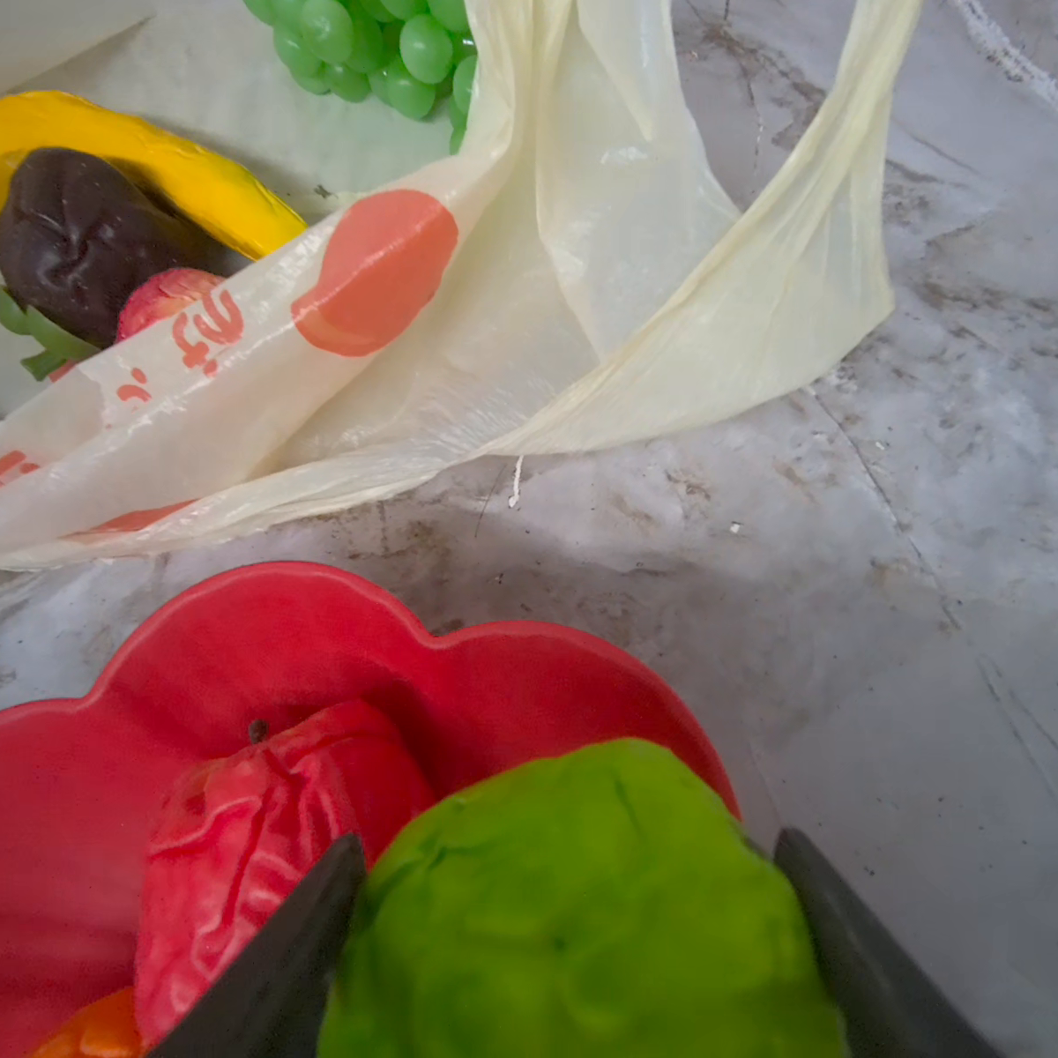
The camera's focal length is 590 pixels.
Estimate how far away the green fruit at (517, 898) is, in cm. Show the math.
True size ≈ 5.8 cm
Edges: (359, 898), (797, 898)
Size in pixels = 797 - 359 = 438 px
Depth = focal length * true size / size in pixels = 590 * 5.8 / 438 = 7.8 cm
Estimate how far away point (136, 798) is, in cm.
16.3
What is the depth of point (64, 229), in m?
0.192
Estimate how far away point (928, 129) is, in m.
0.221
